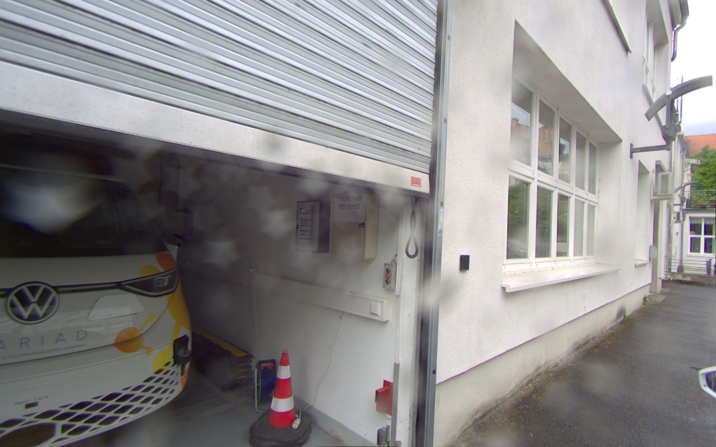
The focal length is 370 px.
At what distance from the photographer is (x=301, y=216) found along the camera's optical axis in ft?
9.13

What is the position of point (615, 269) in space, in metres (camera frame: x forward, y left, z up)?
(6.47, -4.48, -0.74)

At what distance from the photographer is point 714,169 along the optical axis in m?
43.9

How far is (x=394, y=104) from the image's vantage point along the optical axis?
1942 mm

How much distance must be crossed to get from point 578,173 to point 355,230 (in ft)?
18.4

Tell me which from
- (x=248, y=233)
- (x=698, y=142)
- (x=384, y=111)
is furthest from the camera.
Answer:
(x=698, y=142)

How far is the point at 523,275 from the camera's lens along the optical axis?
3.75 m

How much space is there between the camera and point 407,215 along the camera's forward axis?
2275 millimetres

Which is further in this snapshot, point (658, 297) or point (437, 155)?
point (658, 297)

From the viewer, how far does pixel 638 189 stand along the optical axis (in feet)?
29.7

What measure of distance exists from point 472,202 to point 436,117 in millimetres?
702

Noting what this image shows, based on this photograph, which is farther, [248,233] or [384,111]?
[248,233]

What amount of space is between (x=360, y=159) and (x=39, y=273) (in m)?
1.90

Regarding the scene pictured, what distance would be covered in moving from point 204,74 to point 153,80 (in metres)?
0.21

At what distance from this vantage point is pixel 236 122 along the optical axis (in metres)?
1.16

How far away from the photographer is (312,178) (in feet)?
5.16

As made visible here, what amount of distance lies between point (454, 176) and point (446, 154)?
0.15 meters

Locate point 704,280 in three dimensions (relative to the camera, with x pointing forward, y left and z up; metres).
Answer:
(15.05, -14.10, -2.15)

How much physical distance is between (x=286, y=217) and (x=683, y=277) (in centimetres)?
1961

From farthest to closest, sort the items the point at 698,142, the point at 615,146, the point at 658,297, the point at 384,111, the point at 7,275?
1. the point at 698,142
2. the point at 658,297
3. the point at 615,146
4. the point at 7,275
5. the point at 384,111

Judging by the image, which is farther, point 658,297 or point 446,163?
point 658,297

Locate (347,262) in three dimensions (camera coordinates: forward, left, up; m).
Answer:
(2.54, 0.09, -0.24)

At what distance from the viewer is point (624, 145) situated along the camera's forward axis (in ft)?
22.3
